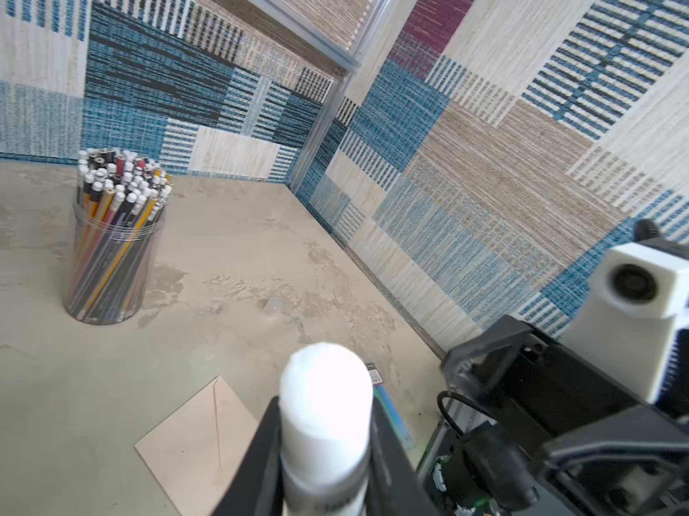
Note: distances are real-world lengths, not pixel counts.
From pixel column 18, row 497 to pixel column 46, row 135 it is 0.507 m.
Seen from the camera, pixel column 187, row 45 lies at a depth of 0.521 m.
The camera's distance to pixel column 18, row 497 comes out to 0.220 m.
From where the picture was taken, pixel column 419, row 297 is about 0.786 m away.
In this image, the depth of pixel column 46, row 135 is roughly 0.454 m.
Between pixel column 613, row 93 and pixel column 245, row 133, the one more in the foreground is pixel column 613, row 93.
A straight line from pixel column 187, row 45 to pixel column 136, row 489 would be 0.645 m long.
